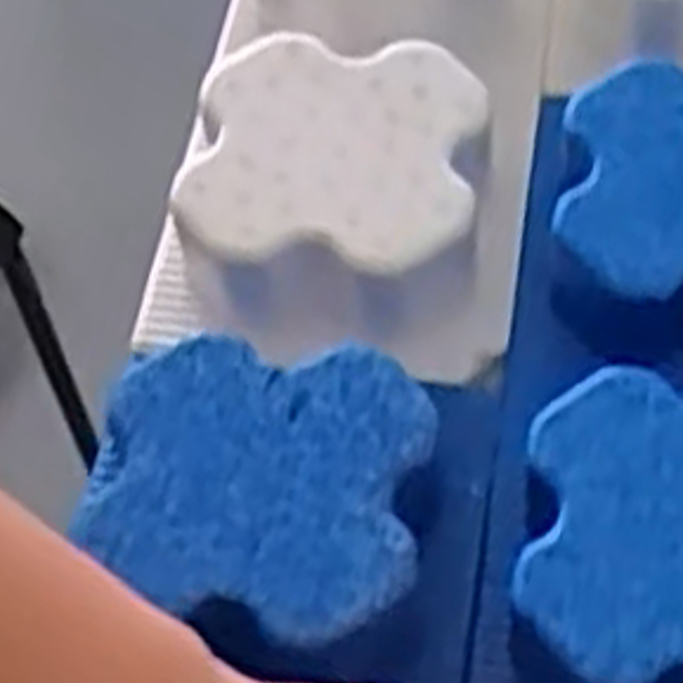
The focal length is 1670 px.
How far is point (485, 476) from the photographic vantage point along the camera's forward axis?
62.8 centimetres

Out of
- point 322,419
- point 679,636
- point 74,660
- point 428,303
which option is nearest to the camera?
point 74,660

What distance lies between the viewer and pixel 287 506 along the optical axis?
0.57 meters

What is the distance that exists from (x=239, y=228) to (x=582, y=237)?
131 mm

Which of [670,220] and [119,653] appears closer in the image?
[119,653]

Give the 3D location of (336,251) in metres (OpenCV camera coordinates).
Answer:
(-0.002, -0.034, 0.634)

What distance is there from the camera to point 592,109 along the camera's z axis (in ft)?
2.16

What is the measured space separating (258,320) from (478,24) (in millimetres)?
153

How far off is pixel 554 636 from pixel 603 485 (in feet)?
0.18

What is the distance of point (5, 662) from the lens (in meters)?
0.44

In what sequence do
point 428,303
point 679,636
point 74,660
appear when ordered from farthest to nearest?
point 428,303 > point 679,636 > point 74,660

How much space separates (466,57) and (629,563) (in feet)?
0.77

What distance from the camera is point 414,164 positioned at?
64.8 cm

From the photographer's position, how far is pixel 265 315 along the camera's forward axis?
659 mm

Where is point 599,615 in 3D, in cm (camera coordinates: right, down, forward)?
(8.2, 8.7, 53.9)

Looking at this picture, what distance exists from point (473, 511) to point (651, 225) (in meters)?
0.13

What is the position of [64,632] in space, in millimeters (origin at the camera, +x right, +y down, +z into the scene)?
(-72, 76, 446)

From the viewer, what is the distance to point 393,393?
0.59 metres

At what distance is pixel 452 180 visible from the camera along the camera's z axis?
638mm

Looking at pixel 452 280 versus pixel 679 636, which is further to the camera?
pixel 452 280

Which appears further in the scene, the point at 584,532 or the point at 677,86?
the point at 677,86

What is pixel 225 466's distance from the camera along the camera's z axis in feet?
1.91

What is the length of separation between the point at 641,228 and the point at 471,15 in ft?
0.42
